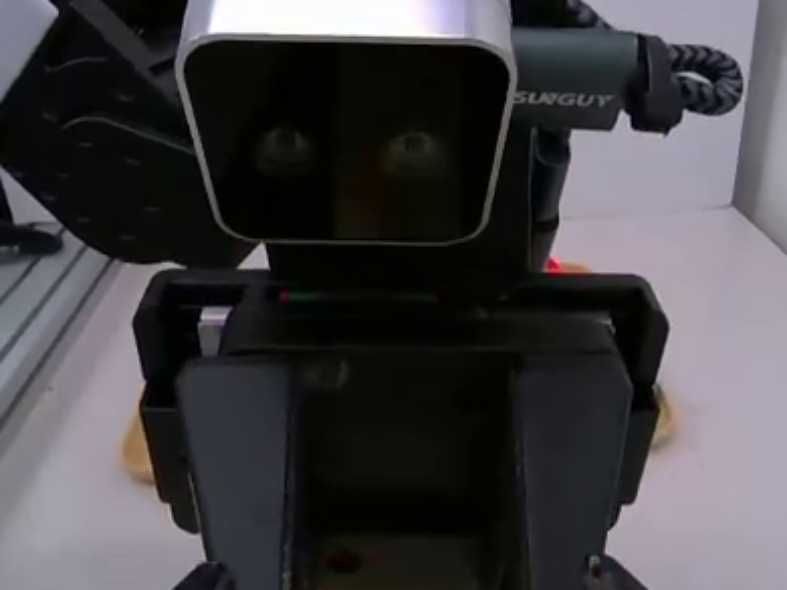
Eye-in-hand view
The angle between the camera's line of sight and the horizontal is 28 degrees.
